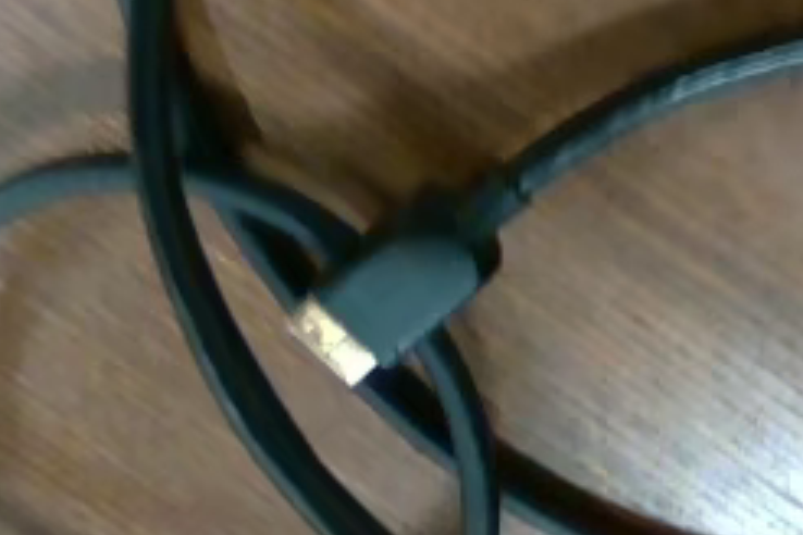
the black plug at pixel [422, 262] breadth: 1.5 cm
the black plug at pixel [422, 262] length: 3.3 cm
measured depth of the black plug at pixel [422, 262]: 13.4 cm
